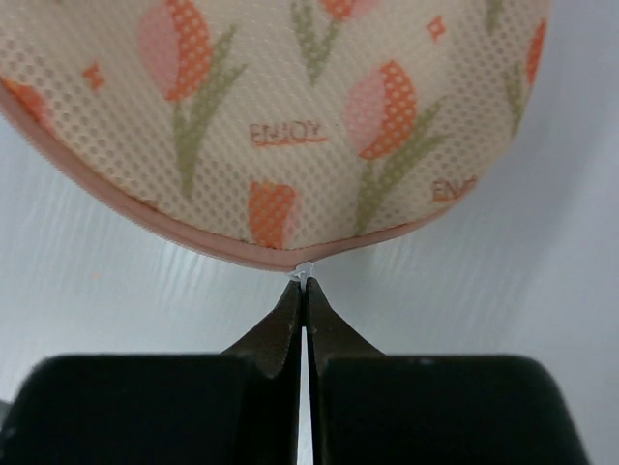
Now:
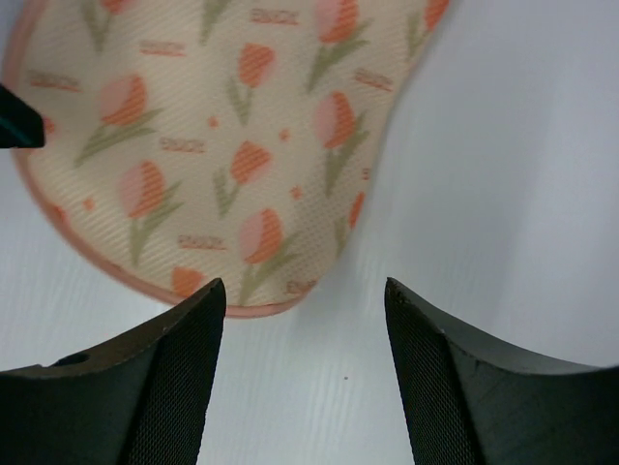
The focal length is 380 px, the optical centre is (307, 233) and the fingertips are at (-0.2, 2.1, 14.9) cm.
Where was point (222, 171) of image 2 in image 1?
[306, 1]
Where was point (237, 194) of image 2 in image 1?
[336, 39]
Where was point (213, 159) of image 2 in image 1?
out of view
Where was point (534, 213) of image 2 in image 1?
out of view
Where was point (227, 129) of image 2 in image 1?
out of view
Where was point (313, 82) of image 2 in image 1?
out of view
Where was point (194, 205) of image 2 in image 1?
[266, 67]
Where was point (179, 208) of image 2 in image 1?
[242, 76]
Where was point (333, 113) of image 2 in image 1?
out of view
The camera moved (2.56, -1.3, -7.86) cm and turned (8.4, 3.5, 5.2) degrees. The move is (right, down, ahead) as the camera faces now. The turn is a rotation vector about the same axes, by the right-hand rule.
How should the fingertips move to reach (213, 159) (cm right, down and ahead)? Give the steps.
Same point in image 1: out of view, so can't triangulate
Estimated depth ≈ 19.5 cm
Right of the camera = (x - centre x) * depth / focal length = (213 - 307) * 19.5 / 380 = -4.8 cm
Down from the camera = (y - centre y) * depth / focal length = (159 - 233) * 19.5 / 380 = -3.8 cm
Offset = (right, down, depth) - fingertips = (-4.8, -3.8, 19.5) - (-0.2, 2.1, 14.9) = (-4.6, -5.9, 4.6) cm
Between the fingers? no
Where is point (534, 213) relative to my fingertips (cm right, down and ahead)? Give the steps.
Same point in image 1: out of view, so can't triangulate
Estimated depth ≈ 23.7 cm
Right of the camera ≈ 14.3 cm
Down from the camera ≈ -1.3 cm
Offset = (right, down, depth) - fingertips = (14.3, -1.3, 23.7) - (-0.2, 2.1, 14.9) = (14.5, -3.4, 8.8) cm
Between the fingers? no
